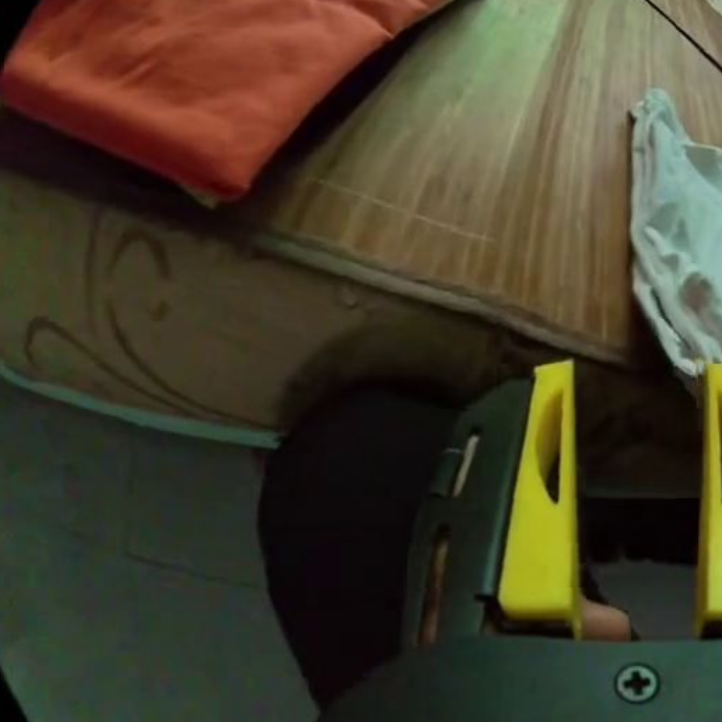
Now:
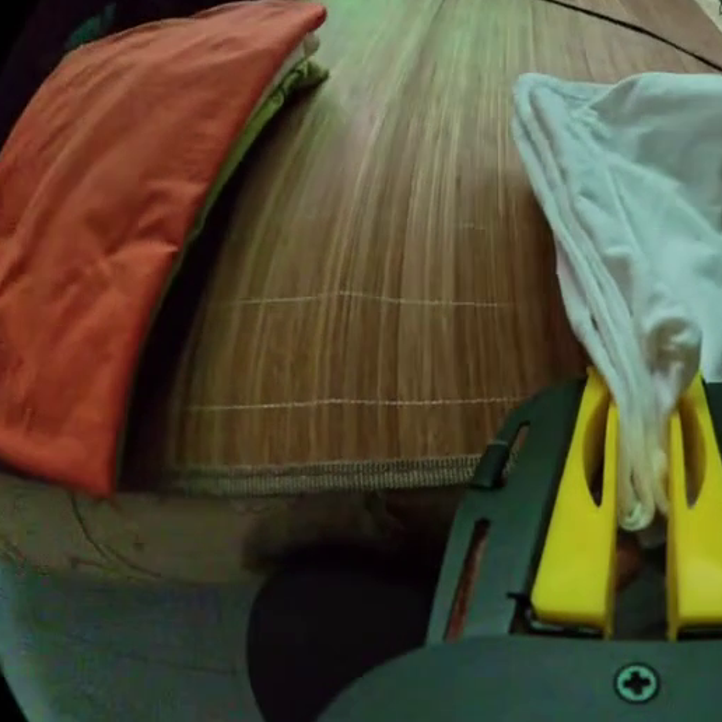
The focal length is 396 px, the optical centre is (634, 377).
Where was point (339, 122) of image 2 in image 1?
[509, 29]
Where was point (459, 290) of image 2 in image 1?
[593, 207]
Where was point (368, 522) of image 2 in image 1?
[480, 362]
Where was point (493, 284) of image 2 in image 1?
[616, 216]
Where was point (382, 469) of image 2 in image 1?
[520, 313]
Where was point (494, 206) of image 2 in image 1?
[621, 159]
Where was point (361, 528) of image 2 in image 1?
[470, 366]
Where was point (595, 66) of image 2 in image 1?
[689, 87]
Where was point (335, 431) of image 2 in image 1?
[487, 265]
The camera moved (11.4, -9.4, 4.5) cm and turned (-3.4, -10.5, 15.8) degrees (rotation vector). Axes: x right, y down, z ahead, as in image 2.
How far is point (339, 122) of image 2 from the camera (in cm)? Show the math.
In image 1: (509, 29)
Lens distortion: too large to triangulate
Estimated depth ≈ 26.9 cm
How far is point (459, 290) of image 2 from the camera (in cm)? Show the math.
In image 1: (593, 207)
Lens distortion: too large to triangulate
Estimated depth ≈ 27.9 cm
